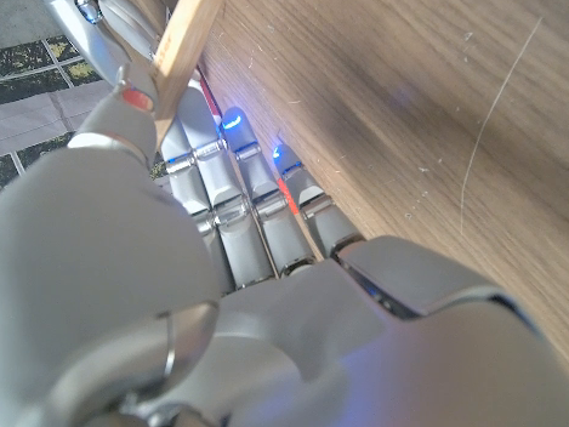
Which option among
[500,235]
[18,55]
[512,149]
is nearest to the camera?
[512,149]

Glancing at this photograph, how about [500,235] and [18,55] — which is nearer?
[500,235]

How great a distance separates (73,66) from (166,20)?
0.621 meters

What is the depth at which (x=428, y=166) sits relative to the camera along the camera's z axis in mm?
200

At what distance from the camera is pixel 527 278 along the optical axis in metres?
0.185

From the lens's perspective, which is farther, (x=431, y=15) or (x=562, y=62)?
(x=431, y=15)

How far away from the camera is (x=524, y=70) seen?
149mm

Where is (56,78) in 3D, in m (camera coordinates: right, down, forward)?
(-0.666, -0.364, 0.717)

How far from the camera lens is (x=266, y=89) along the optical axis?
0.946ft

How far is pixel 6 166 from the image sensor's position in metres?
0.558

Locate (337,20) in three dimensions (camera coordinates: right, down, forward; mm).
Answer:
(37, -128, 205)

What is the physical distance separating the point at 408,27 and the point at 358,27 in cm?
3.4

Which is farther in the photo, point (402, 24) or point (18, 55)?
point (18, 55)

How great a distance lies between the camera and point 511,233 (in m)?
0.181

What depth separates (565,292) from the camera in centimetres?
17.4

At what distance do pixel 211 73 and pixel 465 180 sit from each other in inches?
12.07

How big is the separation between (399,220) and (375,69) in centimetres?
10.6

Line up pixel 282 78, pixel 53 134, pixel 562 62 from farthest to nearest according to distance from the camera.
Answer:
pixel 53 134
pixel 282 78
pixel 562 62

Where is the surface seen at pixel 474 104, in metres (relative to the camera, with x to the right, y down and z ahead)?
(0.104, -0.055, 0.168)

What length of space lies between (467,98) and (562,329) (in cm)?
13.6

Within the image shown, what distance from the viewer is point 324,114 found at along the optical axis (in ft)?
0.808

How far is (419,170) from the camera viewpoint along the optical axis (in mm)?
206

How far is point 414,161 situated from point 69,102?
88.1 centimetres
